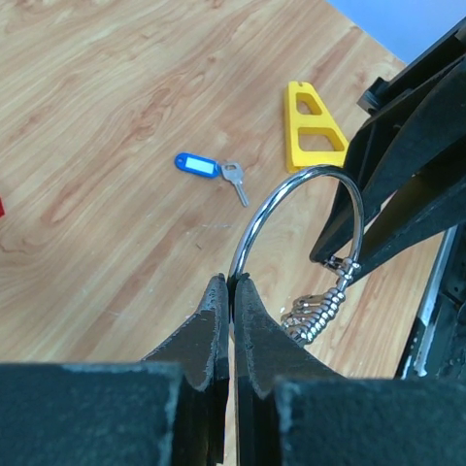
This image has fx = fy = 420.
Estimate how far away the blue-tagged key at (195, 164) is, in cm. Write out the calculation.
Actual span ≈ 4.8 cm
Opposite edges: (175, 158), (219, 171)
Span in pixels = sqrt((219 - 175)^2 + (171 - 158)^2) = 46 px
Distance from the camera = focal length * actual span / span in pixels = 420 * 4.8 / 46 = 43.8 cm
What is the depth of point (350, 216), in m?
0.205
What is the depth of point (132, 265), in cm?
38.0
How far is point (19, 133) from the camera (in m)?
0.390
